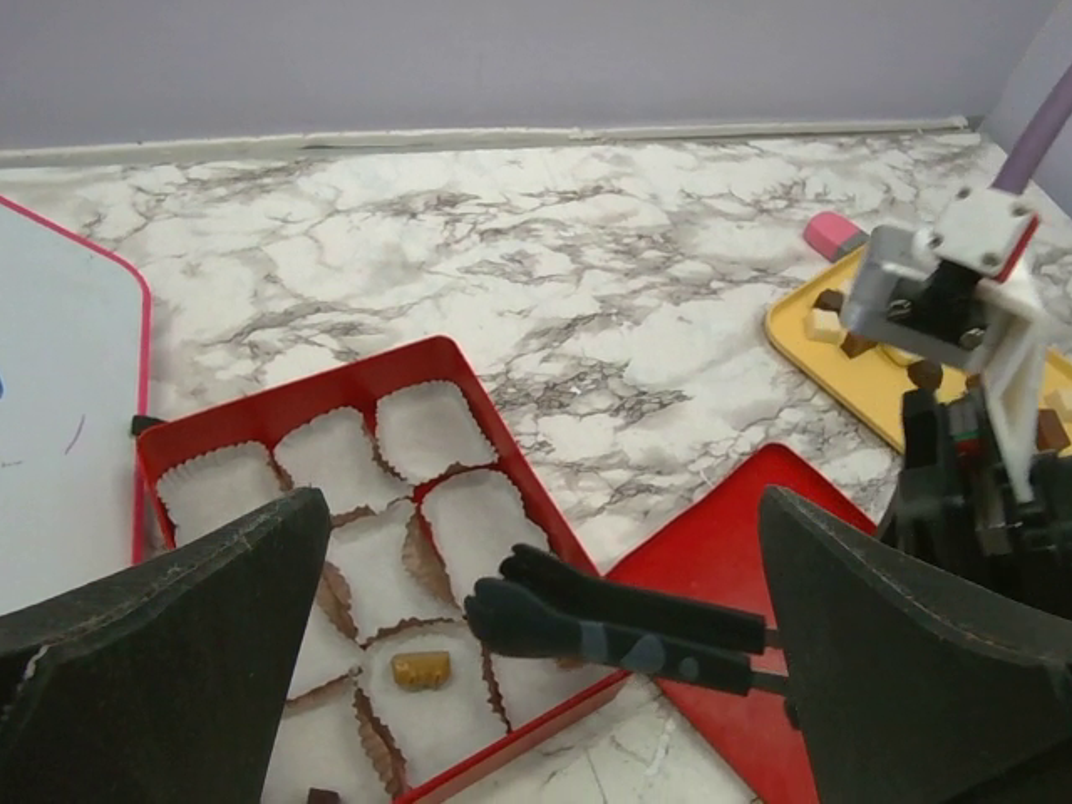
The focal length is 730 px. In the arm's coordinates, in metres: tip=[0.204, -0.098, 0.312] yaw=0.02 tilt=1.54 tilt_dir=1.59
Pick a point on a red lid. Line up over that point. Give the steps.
Red lid: at (700, 561)
Where the gripper would land: (476, 767)
Offset right in the picture ≈ 0.141 m
Offset up in the picture ≈ 0.141 m
Picture right, in the arm's axes = (cos(yaw), sin(yaw)) = (cos(0.02), sin(0.02)) = (1.000, 0.020)
Picture up, in the arm's axes = (-sin(yaw), cos(yaw)) = (-0.020, 1.000)
Move = offset right × picture right + offset up × picture up = 0.141 × (1.000, 0.020) + 0.141 × (-0.020, 1.000) = (0.138, 0.144) m
Goal = tip + move = (0.204, -0.098) + (0.138, 0.144) = (0.342, 0.046) m
Distance to move = √(0.138² + 0.144²) = 0.199 m
Lined up to begin with (within 0.02 m)? 0.199 ≥ 0.02, so no
